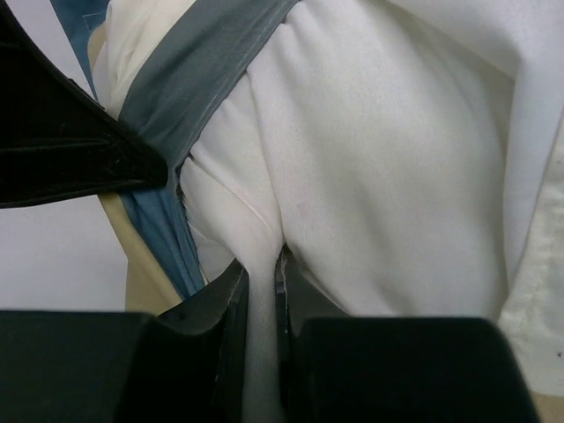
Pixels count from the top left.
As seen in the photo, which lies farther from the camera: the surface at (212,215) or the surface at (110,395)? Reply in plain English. The surface at (212,215), it's more distant.
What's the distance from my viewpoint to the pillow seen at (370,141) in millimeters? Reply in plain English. 132 millimeters or so.
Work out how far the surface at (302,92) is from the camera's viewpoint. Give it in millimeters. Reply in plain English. Maybe 142 millimeters.
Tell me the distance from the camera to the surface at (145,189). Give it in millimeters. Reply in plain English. Looks like 183 millimeters.
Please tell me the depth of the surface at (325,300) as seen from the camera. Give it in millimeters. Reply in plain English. About 88 millimeters from the camera.
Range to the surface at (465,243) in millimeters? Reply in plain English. It's 127 millimeters away.
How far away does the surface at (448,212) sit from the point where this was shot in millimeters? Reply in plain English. 128 millimeters or so.
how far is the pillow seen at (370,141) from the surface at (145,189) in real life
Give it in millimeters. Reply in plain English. Just about 119 millimeters.
